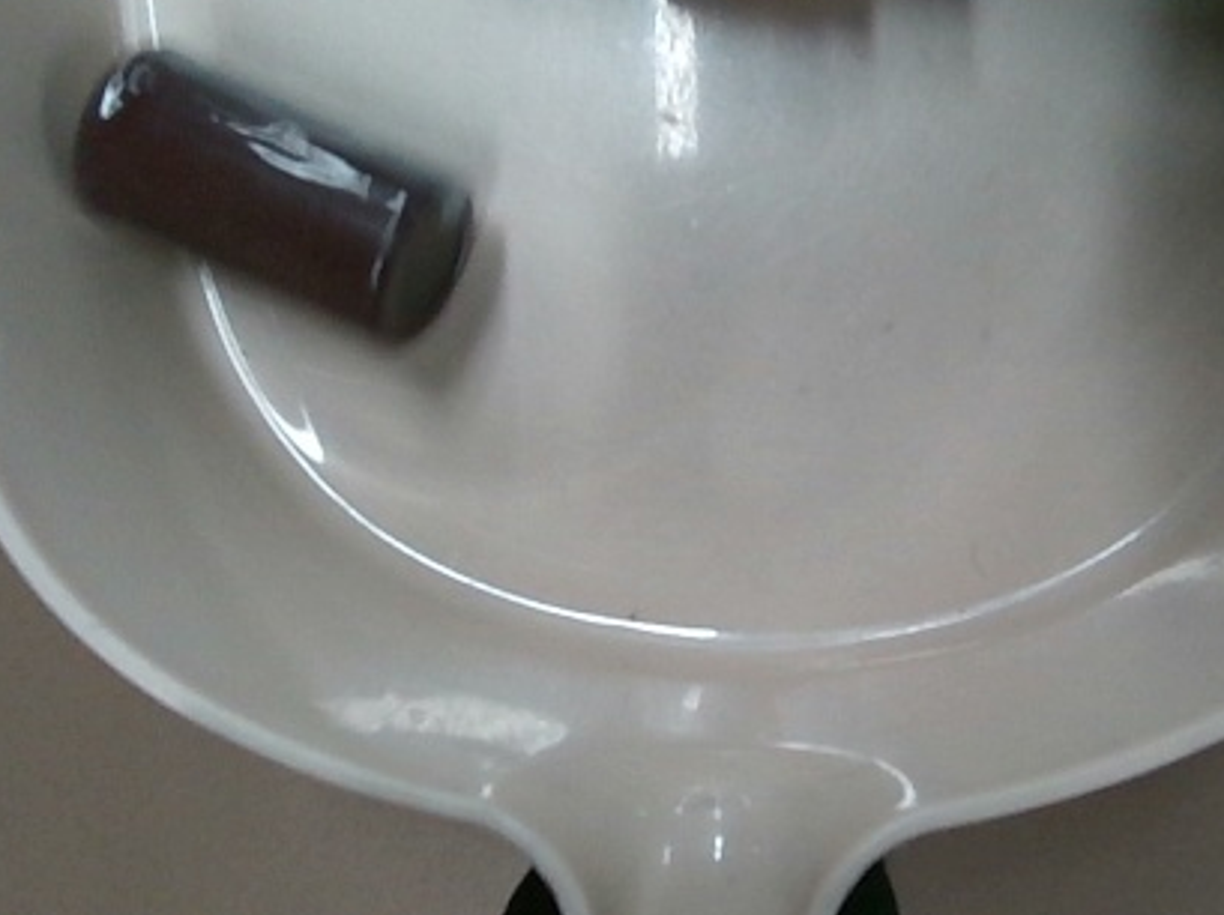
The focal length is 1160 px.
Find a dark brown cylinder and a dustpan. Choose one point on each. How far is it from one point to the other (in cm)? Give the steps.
Dark brown cylinder: at (270, 192), depth: about 18.3 cm
Dustpan: at (806, 453), depth: about 20.0 cm
Gap in the image plane: about 9.4 cm
Depth gap = 20.0 - 18.3 = 1.7 cm
Straight-line distance = sqrt(gap in the image plane^2 + depth gap^2) = sqrt(9.4^2 + 1.7^2) = 9.6 cm
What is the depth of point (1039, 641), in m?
0.187
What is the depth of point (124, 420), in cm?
17.8
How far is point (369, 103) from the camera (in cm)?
20.2
